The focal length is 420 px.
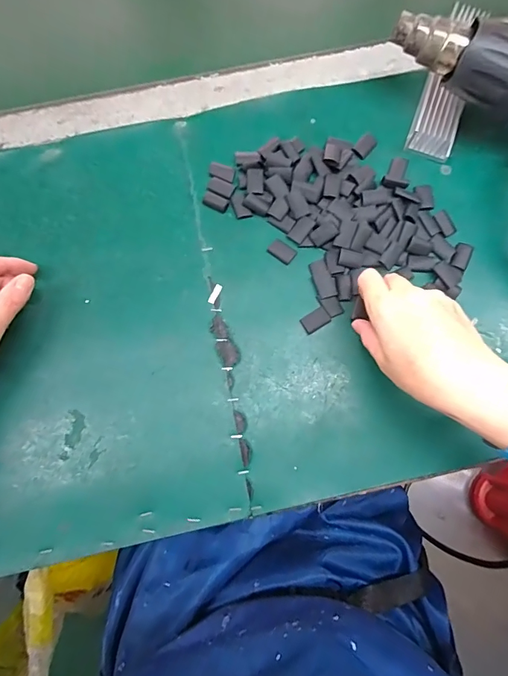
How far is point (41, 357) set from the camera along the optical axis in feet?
1.25

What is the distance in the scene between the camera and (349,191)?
0.40 metres

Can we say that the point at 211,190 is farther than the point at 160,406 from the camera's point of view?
Yes

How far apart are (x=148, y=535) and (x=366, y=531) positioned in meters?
0.23

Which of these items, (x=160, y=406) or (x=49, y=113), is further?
(x=49, y=113)

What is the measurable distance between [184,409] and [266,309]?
0.12 metres

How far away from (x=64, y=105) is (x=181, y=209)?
177 mm

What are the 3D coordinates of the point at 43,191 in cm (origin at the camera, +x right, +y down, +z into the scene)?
(-20.9, -14.5, 41.2)

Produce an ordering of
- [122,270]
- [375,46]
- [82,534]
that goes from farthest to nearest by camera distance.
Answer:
[375,46] > [122,270] > [82,534]

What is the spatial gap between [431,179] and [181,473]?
0.37 meters

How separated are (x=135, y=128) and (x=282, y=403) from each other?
31.5 cm

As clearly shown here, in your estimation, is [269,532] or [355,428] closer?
[355,428]

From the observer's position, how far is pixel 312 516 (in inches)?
17.09

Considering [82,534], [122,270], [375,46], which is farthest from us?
[375,46]

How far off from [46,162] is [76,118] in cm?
5.7

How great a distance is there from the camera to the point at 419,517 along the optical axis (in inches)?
43.28

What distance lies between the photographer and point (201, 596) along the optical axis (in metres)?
0.40

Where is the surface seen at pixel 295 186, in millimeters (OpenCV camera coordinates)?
(39, -144, 394)

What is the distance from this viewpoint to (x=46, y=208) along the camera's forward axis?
0.41m

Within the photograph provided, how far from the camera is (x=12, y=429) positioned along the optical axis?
36.7cm

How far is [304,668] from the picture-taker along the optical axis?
8.18 inches

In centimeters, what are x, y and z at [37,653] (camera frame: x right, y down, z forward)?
(-24.7, 36.0, 47.4)

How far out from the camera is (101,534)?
348 mm
